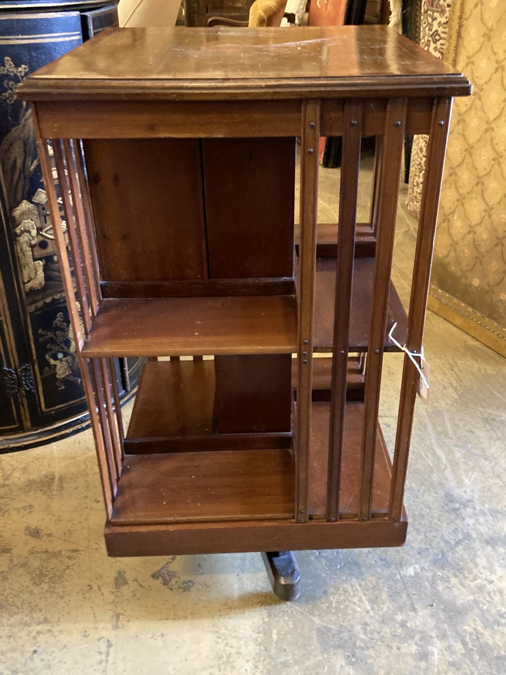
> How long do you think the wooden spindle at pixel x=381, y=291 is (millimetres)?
It's about 548 mm long.
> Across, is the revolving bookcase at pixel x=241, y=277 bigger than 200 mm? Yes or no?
yes
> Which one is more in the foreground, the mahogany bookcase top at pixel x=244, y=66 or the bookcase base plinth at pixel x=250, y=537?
The nearer one is the mahogany bookcase top.
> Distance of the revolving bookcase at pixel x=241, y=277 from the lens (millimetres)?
Around 1462 mm.
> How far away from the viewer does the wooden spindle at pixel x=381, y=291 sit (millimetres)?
1289 mm from the camera.
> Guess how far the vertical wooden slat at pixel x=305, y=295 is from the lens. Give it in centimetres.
The camera is 128.6 cm from the vertical wooden slat at pixel x=305, y=295.
